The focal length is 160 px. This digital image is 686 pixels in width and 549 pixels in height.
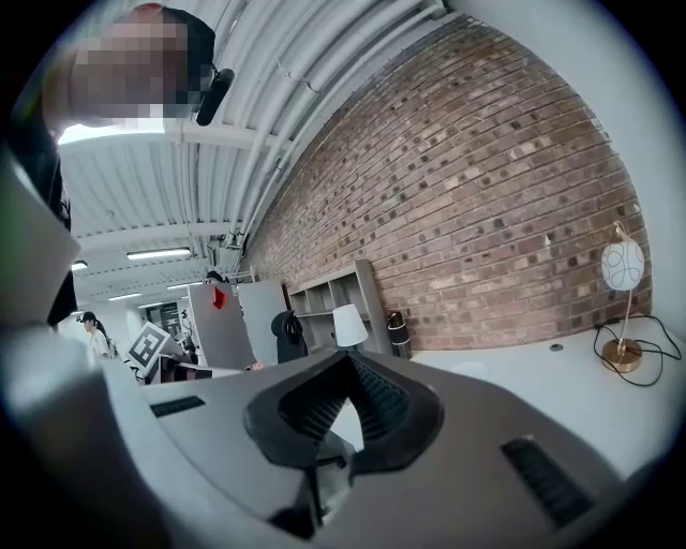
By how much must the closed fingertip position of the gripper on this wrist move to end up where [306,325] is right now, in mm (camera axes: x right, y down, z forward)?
(-396, 478, 1428)

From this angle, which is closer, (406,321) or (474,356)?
(474,356)

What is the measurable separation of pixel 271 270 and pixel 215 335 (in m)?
1.227

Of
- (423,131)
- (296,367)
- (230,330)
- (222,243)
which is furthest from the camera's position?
(222,243)

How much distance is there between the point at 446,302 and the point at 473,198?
18.87 inches

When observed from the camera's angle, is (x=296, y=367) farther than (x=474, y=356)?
No

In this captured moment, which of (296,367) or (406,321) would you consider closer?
(296,367)

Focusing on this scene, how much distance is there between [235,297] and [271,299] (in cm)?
39.9

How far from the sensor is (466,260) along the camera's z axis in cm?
60.8

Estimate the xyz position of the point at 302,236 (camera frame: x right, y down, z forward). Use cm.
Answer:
(-42.0, -33.7, 150.2)

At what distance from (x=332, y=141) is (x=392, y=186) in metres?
0.724

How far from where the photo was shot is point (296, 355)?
0.751m

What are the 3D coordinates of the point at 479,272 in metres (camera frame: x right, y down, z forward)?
(0.560, 0.005, 0.575)

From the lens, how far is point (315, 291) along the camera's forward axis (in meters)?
1.296

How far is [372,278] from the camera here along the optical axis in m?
0.951

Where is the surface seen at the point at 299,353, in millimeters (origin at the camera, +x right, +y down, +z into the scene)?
(-231, 400, 731)

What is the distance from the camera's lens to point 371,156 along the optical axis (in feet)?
2.842

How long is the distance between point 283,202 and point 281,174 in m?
0.340

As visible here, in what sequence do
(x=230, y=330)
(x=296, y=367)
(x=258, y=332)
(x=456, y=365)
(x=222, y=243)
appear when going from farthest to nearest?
(x=222, y=243), (x=258, y=332), (x=230, y=330), (x=456, y=365), (x=296, y=367)

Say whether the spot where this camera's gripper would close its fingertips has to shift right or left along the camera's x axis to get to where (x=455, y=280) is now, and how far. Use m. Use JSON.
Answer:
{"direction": "right", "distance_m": 0.494}

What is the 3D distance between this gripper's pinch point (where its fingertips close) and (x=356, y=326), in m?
0.678

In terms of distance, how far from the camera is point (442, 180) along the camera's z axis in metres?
0.626

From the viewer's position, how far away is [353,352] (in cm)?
9.9

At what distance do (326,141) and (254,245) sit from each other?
2342 mm

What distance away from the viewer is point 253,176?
1.718 meters

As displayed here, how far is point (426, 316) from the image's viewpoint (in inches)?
30.30

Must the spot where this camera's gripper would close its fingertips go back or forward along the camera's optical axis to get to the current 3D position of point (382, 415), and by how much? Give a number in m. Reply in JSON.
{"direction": "back", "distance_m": 0.036}
